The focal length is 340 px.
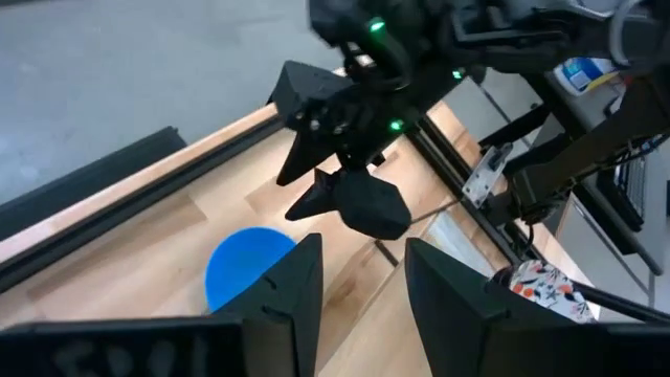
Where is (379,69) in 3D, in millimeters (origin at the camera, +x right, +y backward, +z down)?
(29, -236, -85)

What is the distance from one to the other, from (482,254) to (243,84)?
1.444 metres

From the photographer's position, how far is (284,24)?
1902mm

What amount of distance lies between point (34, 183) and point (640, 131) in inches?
56.75

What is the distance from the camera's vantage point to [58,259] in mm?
335

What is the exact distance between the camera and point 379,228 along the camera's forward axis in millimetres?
270

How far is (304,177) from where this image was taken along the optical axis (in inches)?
20.36

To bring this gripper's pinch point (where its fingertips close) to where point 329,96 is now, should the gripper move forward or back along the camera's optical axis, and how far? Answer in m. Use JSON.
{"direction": "forward", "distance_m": 0.144}

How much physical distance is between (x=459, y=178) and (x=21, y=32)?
5.148 ft

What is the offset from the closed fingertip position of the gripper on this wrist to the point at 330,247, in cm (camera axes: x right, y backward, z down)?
(-2.1, -38.2, 6.2)

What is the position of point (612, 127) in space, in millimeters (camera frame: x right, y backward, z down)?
(337, -410, -79)

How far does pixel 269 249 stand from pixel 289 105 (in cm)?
22.2

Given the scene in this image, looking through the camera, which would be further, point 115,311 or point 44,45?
point 44,45

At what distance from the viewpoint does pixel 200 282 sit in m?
0.391

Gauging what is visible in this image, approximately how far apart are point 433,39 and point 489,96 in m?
2.657

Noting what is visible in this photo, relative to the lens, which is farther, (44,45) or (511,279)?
(44,45)

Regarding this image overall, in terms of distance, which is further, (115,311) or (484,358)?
(115,311)

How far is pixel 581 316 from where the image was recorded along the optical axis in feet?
1.061

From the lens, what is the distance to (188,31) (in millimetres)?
1560

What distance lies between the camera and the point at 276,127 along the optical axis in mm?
525

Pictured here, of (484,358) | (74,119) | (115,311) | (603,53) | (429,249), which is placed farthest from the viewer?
(74,119)

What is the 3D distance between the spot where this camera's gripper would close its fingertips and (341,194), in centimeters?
15.6

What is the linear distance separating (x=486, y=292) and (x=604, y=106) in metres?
0.975

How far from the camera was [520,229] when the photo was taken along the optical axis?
2.281 feet

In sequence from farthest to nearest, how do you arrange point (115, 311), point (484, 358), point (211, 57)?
point (211, 57)
point (115, 311)
point (484, 358)

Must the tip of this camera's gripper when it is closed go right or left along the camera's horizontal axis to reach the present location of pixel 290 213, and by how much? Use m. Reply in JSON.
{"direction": "left", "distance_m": 0.056}

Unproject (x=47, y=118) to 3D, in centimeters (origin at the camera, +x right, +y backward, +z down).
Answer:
(-97.8, -113.0, -24.6)
